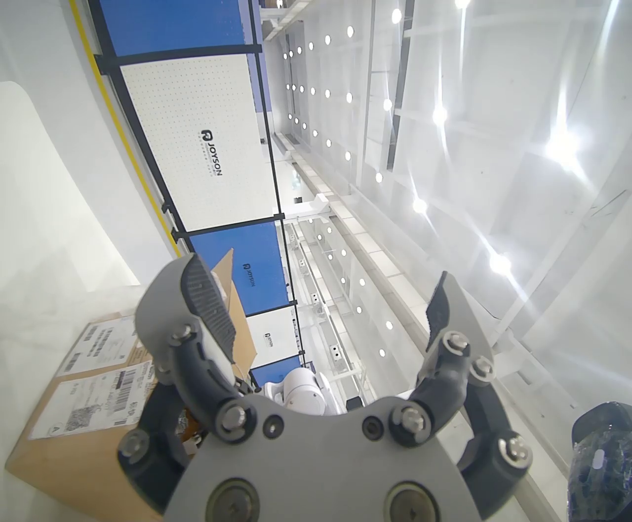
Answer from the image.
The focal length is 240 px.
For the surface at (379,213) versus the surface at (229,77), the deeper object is the surface at (379,213).
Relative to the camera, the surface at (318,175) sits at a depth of 10.12m.
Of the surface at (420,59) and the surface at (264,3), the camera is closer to the surface at (420,59).
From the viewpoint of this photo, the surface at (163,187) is 2.17m away.
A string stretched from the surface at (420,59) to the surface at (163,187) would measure 5.75m.
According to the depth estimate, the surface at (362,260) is 7.90m from the camera.
